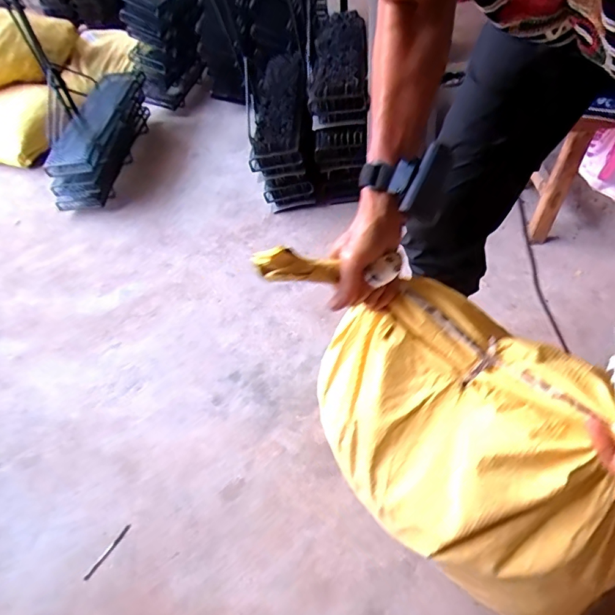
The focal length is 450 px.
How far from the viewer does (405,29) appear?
39.9 cm

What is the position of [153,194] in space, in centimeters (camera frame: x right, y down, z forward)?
(-47.2, -34.7, 136.9)

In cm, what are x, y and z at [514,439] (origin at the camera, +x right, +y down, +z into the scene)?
(17.6, 11.2, 38.1)

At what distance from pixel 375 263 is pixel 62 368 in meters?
0.848

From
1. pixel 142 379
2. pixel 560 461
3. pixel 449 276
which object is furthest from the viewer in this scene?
pixel 142 379

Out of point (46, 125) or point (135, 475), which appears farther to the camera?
point (46, 125)

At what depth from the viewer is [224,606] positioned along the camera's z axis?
0.714 meters

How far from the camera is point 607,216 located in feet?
3.970

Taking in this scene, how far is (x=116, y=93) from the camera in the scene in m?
1.397

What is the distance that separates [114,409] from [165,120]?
110.8cm

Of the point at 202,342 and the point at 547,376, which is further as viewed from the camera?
the point at 202,342

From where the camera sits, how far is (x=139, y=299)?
1.103 meters

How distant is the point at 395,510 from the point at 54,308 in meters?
0.947

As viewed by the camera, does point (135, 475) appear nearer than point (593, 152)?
Yes

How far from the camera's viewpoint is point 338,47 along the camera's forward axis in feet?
4.129

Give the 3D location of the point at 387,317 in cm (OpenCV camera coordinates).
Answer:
(8.3, 1.1, 46.8)

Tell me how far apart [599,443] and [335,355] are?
0.297 metres

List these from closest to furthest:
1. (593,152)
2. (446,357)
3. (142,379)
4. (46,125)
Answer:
(446,357), (142,379), (593,152), (46,125)

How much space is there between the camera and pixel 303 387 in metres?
0.943

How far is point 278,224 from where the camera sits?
1.272 metres

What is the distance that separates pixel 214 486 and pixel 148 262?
24.47 inches

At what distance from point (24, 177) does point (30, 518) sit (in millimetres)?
954

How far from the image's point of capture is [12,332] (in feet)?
3.418
